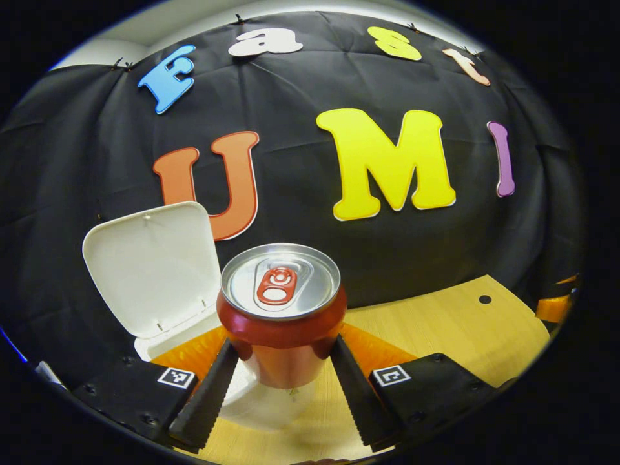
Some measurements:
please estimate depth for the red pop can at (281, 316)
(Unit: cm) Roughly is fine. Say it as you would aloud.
seven centimetres
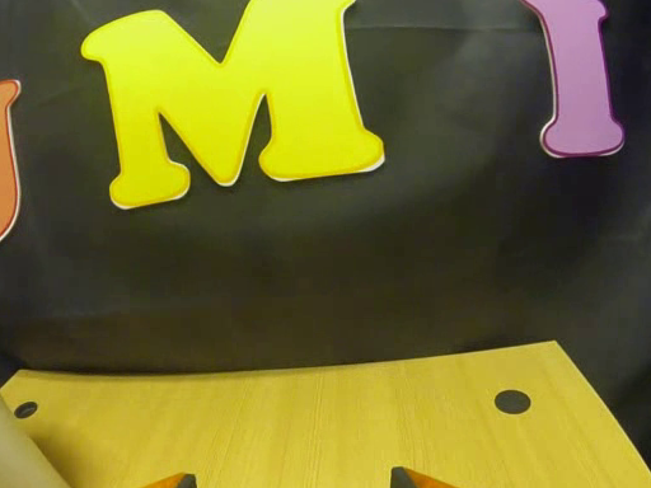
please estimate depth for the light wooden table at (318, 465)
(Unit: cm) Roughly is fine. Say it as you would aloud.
forty-three centimetres
